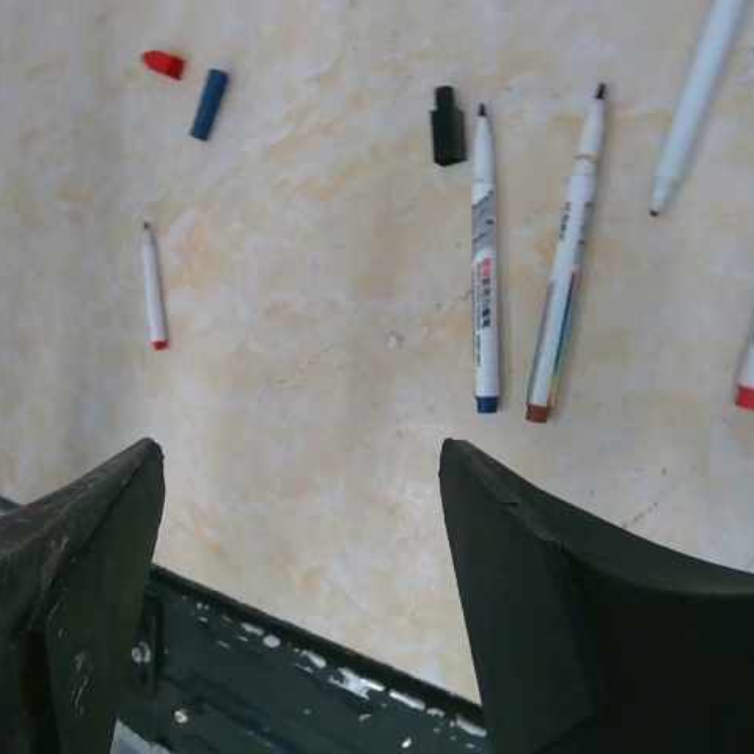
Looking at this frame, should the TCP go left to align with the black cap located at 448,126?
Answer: no
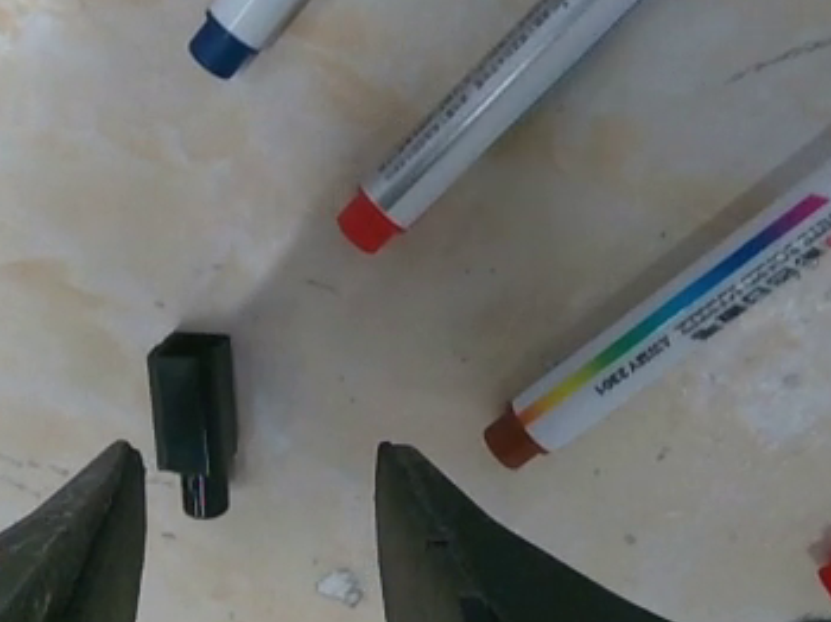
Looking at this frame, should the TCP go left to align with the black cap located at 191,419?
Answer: yes
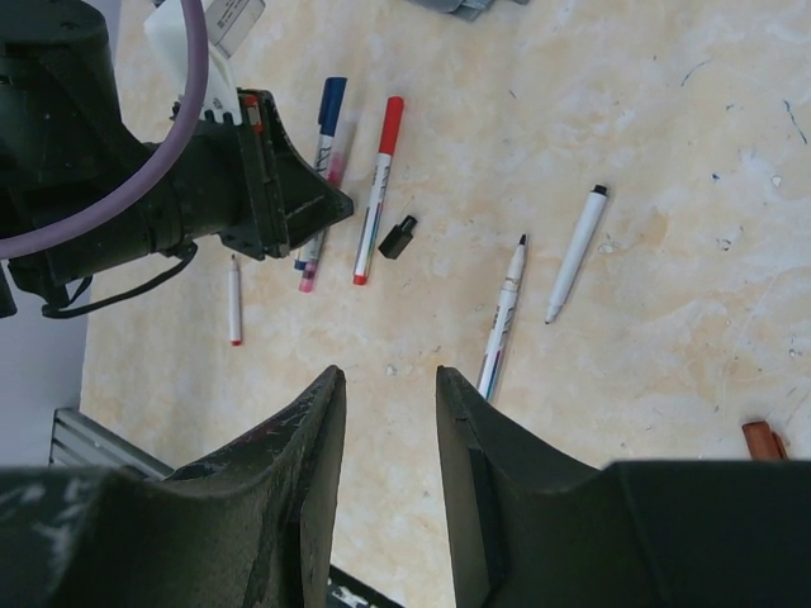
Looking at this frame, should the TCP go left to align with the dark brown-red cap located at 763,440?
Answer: no
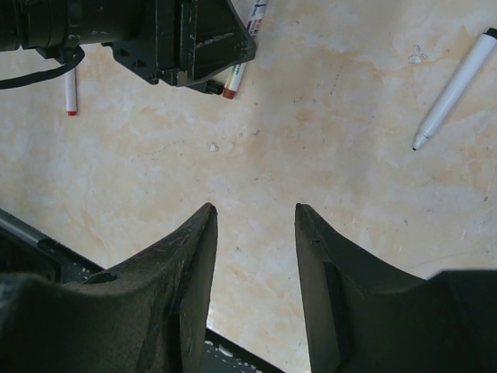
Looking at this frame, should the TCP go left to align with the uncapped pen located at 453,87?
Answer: no
